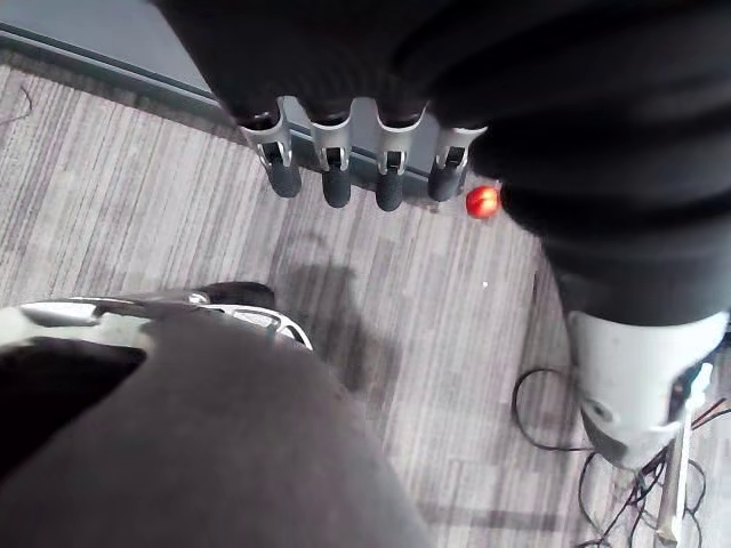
### What's the distance from my viewpoint to the spot at pixel 119,387 in cm?
11.1 centimeters

### Which is nearest the camera out of the spot at pixel 337,85 and the spot at pixel 418,369?
the spot at pixel 337,85

### Let me know the depth of the spot at pixel 70,220. Report lengths in cm.
49.8 centimeters

### what depth is the spot at pixel 13,489 at
Report lengths in cm.
7.6 centimeters

### Find out if the spot at pixel 217,412 is farther than 20 centimeters from the camera
no

### what depth is the spot at pixel 637,389 at
Report lengths in cm.
8.9 centimeters

